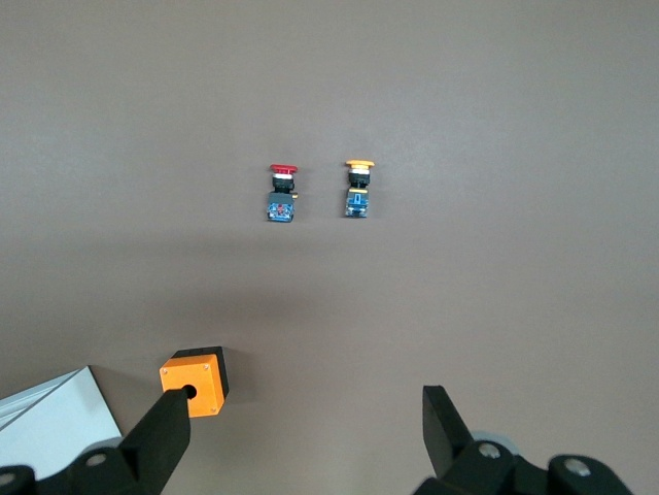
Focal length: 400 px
| point <512, 135> range from camera | 56.1 centimetres. |
| camera-to-point <604, 241> distance | 58.2 centimetres. |
| point <310, 277> z distance from camera | 59.1 centimetres. |
| depth reading for point <551, 262> | 58.7 centimetres. |
| dist point <138, 127> to point <310, 277> | 32.5 centimetres. |
